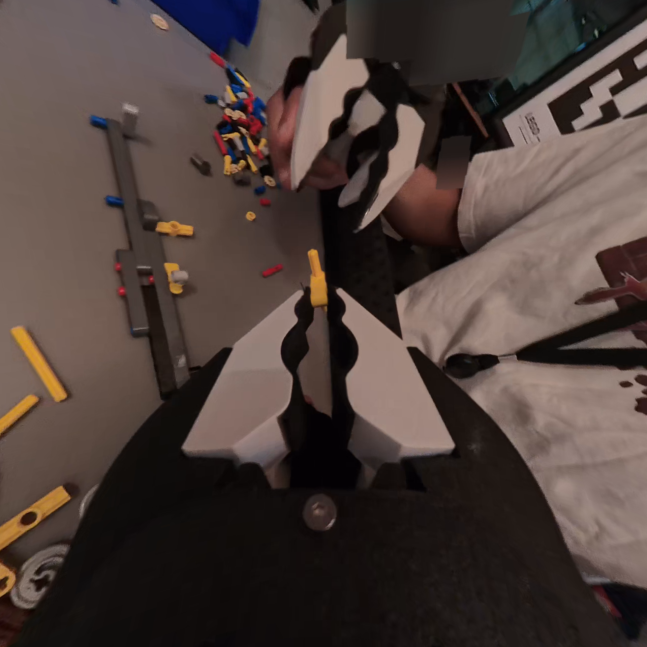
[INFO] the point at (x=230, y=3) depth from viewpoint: 10.5 inches
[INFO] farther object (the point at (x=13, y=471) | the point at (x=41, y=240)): the point at (x=41, y=240)
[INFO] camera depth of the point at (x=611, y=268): 9.8 inches
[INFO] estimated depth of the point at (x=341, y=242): 11.8 inches
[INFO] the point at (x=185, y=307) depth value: 7.2 inches
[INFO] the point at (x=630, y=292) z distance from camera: 9.4 inches
